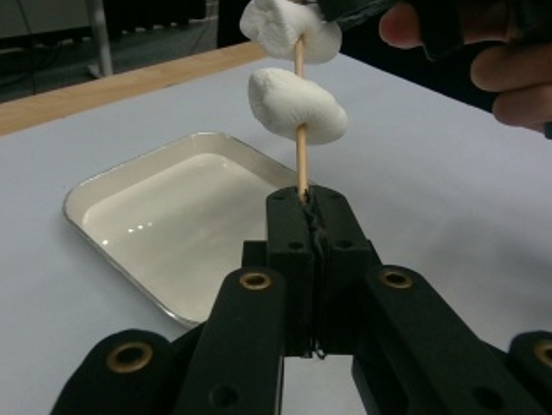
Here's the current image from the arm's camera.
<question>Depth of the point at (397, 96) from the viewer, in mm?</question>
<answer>~489 millimetres</answer>
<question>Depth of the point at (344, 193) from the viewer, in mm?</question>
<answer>~326 millimetres</answer>
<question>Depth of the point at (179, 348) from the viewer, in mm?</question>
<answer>~61 millimetres</answer>
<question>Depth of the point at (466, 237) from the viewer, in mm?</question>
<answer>~303 millimetres</answer>
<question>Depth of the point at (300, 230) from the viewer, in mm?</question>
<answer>~86 millimetres</answer>
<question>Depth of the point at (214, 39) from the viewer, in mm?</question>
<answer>~2269 millimetres</answer>
